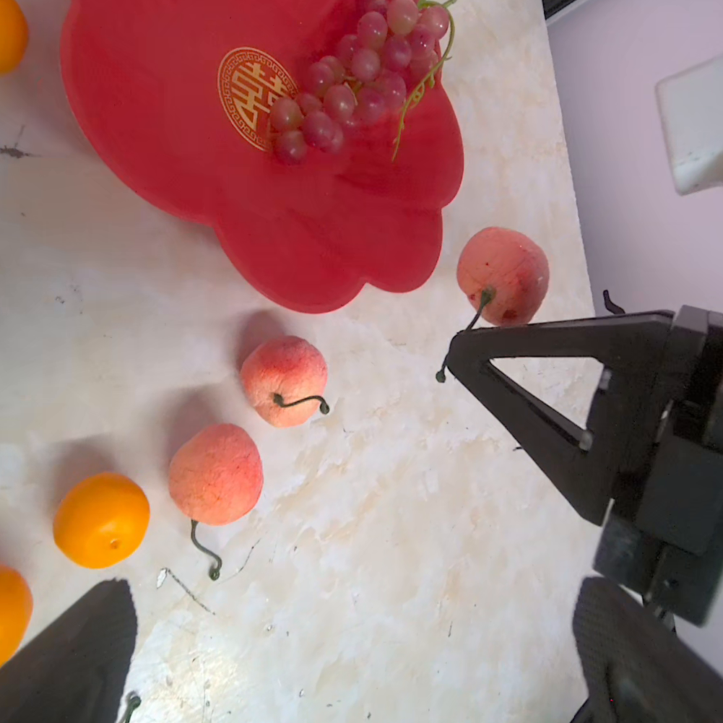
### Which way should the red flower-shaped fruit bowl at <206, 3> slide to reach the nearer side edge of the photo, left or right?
left

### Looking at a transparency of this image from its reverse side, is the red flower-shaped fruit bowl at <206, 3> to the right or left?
right

